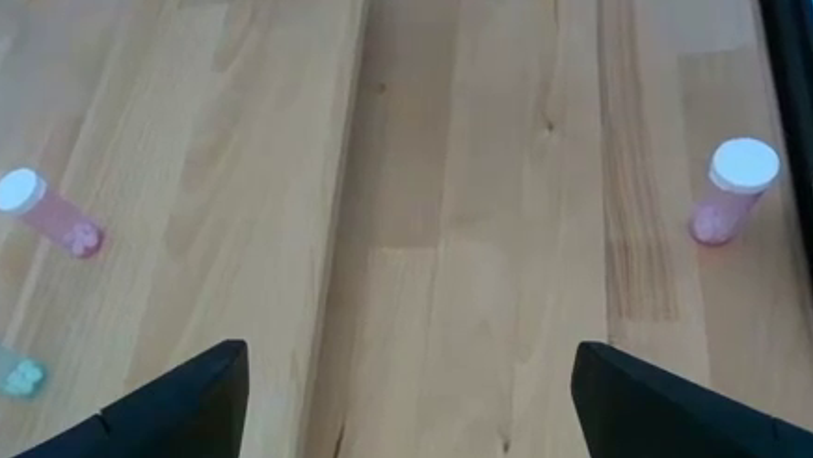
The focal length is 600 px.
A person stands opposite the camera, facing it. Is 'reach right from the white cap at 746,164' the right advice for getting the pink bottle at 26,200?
yes
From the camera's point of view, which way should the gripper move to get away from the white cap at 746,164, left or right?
left
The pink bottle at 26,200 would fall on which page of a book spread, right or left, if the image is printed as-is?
left
